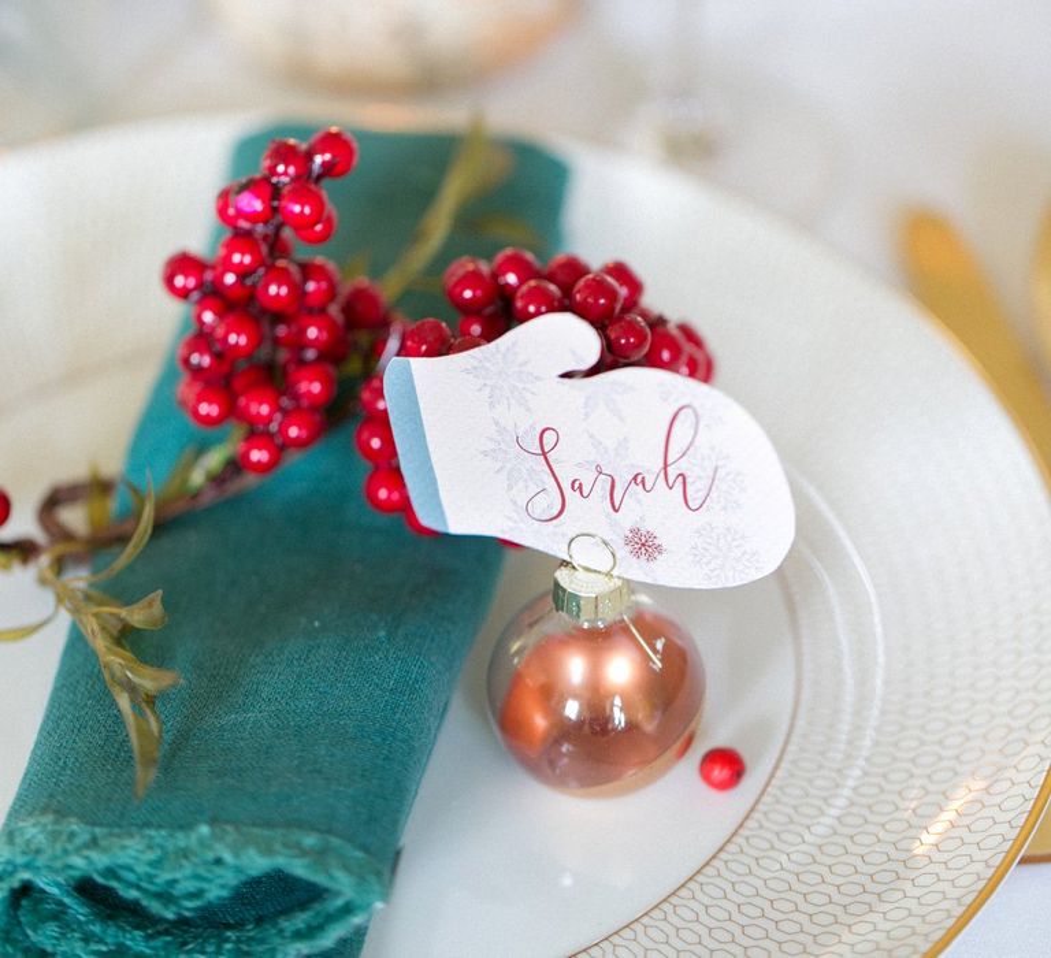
[request] I'd like to know the width of the copper bauble ornament at [595, 686]. Roughly is fine.
[reply] 4 centimetres
[request] From the camera's point of view, is the gold ornament cap at [590, 586] or the green stem at [448, 205] farther away?
[reply] the green stem
[request] Straight-line distance, the green leaf at [132, 542] to the copper bauble ornament at [595, 686]? Roughly is fine.
[reply] 9 centimetres
